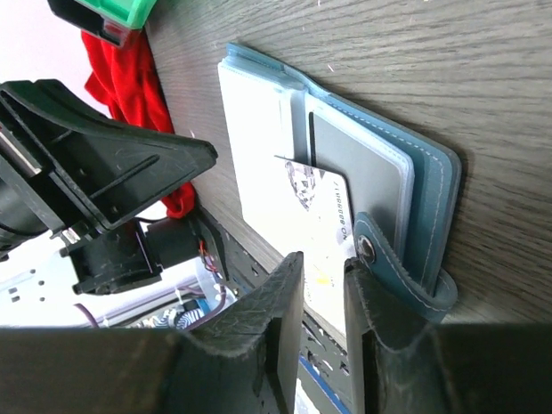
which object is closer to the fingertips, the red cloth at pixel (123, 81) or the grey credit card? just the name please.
grey credit card
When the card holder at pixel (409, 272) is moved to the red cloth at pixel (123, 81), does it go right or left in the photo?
left
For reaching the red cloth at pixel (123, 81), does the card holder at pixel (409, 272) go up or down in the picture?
up
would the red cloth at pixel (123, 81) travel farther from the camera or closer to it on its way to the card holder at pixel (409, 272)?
closer
